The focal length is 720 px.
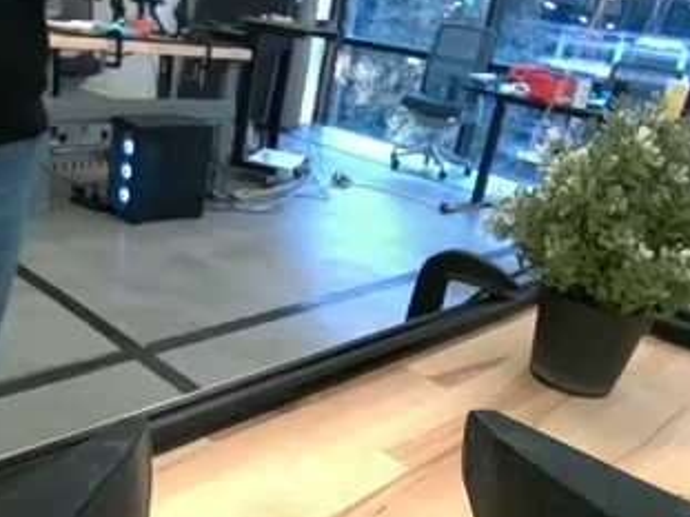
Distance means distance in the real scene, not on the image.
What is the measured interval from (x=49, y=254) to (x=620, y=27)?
3.26 metres

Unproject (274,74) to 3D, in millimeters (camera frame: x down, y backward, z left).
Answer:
(-1098, -4397, 442)

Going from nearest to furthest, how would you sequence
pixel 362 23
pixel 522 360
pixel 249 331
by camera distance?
pixel 522 360 → pixel 249 331 → pixel 362 23

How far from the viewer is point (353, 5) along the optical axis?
15.981 feet

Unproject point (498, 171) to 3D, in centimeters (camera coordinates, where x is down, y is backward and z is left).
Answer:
(-51.5, -461.1, -90.3)

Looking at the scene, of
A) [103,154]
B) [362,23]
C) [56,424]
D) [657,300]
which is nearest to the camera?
[657,300]

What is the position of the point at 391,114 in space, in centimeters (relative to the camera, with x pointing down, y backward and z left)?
(-93.8, -491.3, -28.1)

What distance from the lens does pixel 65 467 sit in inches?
3.15

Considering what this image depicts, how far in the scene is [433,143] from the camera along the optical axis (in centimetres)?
484.5

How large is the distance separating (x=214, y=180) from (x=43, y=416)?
2299mm

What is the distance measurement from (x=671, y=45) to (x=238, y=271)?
8.818ft

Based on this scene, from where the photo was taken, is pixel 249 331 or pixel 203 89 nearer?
pixel 249 331

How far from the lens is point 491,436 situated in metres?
0.10

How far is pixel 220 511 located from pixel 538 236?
0.32 m

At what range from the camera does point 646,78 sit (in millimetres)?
4230

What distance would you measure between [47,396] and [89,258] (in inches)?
42.75

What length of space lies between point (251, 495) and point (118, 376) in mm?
1768

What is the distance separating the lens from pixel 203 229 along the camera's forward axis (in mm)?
3484

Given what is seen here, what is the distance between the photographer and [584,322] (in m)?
0.56

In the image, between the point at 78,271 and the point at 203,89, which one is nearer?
the point at 78,271

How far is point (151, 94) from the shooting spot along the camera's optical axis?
3636 millimetres

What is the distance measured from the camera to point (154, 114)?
11.068 feet

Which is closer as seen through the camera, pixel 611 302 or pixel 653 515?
pixel 653 515
